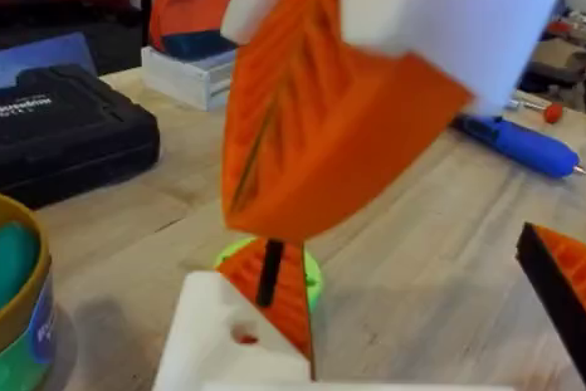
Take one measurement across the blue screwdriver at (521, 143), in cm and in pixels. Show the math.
Actual size ~ 4.5 cm
Endpoints: (515, 159), (527, 128)
Size in the image = sqrt((527 - 515)**2 + (159 - 128)**2) = 33 px
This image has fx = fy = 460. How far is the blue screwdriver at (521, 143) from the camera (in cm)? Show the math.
Depth = focal length * actual size / size in the image = 460 * 4.5 / 33 = 62.7 cm
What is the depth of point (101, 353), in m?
0.310
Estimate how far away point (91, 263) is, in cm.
37.2
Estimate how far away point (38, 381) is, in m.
0.263
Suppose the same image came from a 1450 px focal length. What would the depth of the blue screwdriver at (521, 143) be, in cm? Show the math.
Depth = focal length * actual size / size in the image = 1450 * 4.5 / 33 = 197.7 cm
